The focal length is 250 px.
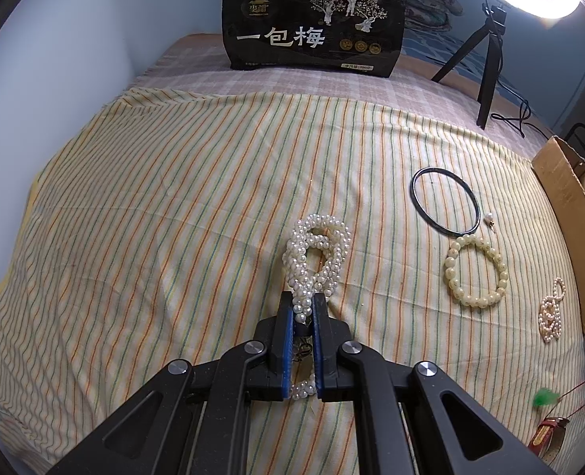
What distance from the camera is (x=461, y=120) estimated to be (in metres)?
0.24

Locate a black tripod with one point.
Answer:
[491, 60]

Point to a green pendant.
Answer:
[543,398]

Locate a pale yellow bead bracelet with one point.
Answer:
[475, 271]

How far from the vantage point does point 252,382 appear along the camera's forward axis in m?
0.07

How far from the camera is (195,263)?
13.9 cm

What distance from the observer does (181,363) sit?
0.07 metres

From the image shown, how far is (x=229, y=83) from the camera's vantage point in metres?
0.24

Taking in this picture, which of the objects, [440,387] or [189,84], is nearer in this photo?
[440,387]

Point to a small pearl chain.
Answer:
(551, 311)

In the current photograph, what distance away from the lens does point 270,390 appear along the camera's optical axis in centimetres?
6.3

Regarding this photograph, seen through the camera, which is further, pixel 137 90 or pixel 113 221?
pixel 137 90

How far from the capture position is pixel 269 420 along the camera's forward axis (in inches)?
3.96

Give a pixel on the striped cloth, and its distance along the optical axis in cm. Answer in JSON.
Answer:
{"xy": [181, 225], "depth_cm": 15.0}

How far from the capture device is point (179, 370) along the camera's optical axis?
2.48 inches

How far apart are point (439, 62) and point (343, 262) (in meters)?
0.63

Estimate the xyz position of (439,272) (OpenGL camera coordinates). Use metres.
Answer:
(0.097, -0.023, -0.140)

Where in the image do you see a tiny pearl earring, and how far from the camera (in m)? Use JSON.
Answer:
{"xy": [490, 218], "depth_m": 0.159}

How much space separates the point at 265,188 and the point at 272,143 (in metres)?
0.05

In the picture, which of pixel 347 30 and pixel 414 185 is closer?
pixel 414 185

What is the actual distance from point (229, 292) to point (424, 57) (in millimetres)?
661

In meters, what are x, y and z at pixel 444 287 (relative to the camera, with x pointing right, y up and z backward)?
(0.099, -0.033, -0.135)

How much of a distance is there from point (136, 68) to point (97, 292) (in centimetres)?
36.9
